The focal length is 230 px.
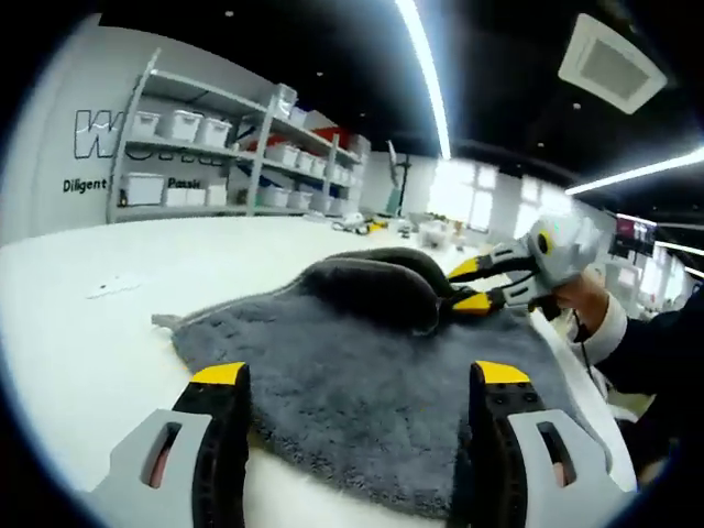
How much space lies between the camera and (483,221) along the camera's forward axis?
5393 mm

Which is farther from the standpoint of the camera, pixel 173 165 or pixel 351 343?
pixel 173 165

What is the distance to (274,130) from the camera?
8.813 feet

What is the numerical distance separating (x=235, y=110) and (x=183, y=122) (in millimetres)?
916

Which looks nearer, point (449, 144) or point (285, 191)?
point (285, 191)

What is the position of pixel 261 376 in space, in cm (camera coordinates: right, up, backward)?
(-6.2, -7.5, -13.1)

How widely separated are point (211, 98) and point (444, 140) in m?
4.10

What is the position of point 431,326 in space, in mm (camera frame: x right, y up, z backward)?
(75, -64, -219)

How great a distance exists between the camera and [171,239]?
0.43 meters

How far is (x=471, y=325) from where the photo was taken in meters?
0.25

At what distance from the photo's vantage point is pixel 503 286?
236mm

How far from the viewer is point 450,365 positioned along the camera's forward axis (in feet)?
0.57

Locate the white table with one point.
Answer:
(88,330)

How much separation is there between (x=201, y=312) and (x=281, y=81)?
3696 mm

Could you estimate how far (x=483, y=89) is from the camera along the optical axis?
7.317 feet

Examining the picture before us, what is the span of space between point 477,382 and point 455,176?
21.153 ft

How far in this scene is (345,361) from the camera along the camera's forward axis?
0.16 metres
